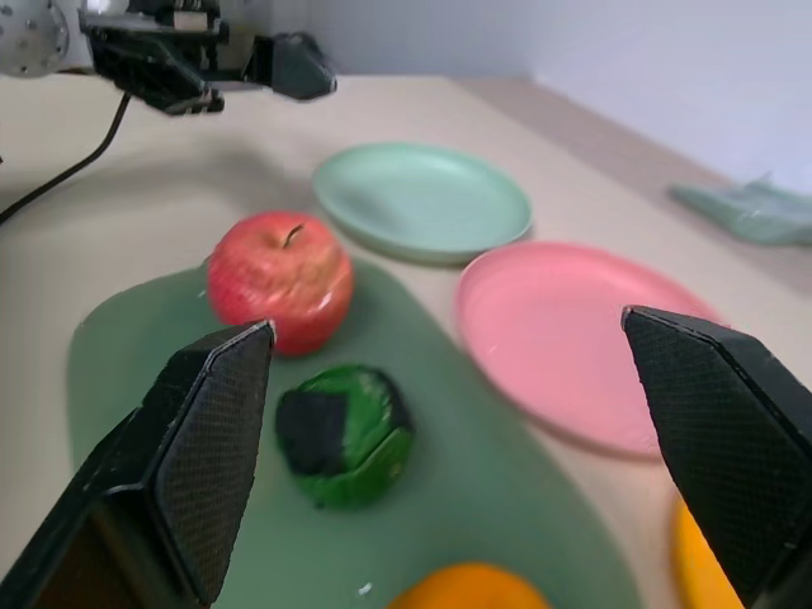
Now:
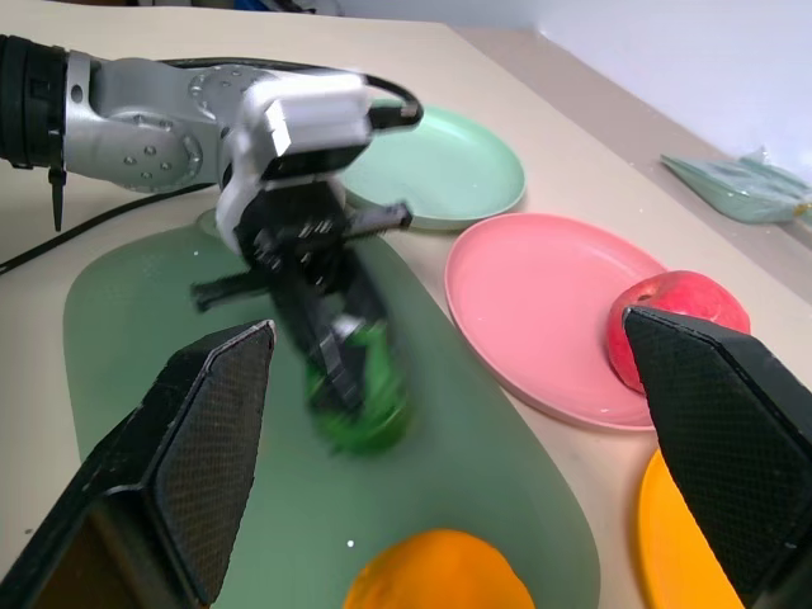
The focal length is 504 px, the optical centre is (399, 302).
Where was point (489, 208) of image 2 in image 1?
[495, 239]
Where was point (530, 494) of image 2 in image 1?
[559, 528]
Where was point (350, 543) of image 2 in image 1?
[362, 590]
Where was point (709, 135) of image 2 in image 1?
[715, 163]
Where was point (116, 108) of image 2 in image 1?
moved
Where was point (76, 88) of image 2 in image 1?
moved
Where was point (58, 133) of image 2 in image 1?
moved
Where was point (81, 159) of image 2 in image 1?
moved
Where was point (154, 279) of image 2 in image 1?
[158, 319]
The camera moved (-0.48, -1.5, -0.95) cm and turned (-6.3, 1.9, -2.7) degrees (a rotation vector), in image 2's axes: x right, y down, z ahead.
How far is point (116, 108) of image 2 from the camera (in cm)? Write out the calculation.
Match in image 1: it moved, so can't triangulate
Depth ≈ 23.4 cm
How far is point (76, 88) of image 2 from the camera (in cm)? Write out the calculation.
Match in image 1: it moved, so can't triangulate
Depth ≈ 22.9 cm
